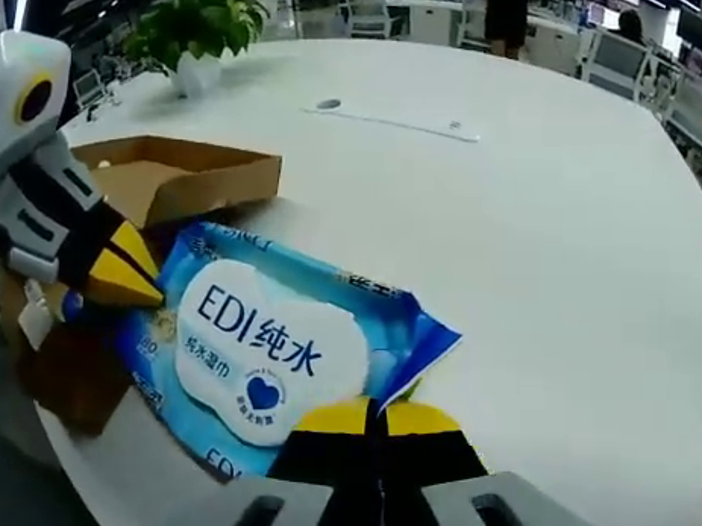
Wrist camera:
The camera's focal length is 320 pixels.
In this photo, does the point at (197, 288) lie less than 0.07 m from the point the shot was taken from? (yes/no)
No.
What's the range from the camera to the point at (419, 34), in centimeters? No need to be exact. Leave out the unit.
241
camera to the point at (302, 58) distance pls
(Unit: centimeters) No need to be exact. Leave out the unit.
77
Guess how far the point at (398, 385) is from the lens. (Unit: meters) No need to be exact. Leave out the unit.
0.11
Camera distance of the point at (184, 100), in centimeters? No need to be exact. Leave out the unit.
66
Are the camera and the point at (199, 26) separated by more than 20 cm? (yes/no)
Yes.
